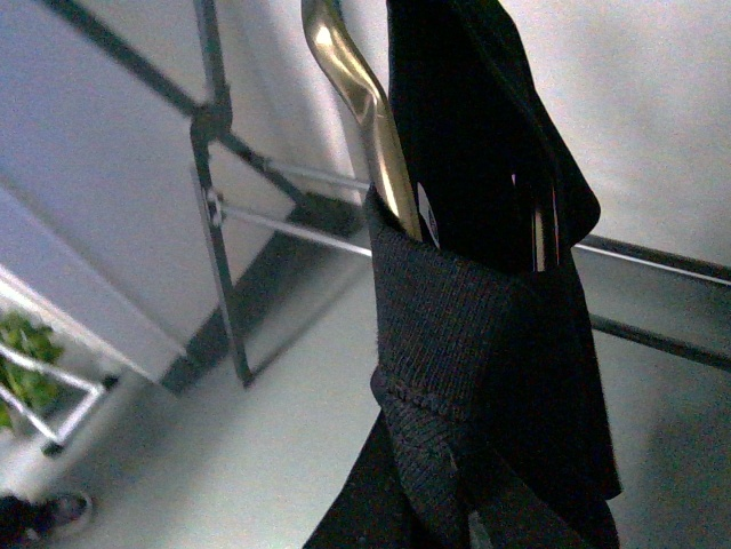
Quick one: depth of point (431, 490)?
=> Roughly 6.8 centimeters.
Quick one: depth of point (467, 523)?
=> Roughly 6.4 centimeters.
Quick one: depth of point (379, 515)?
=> Roughly 6.1 centimeters.
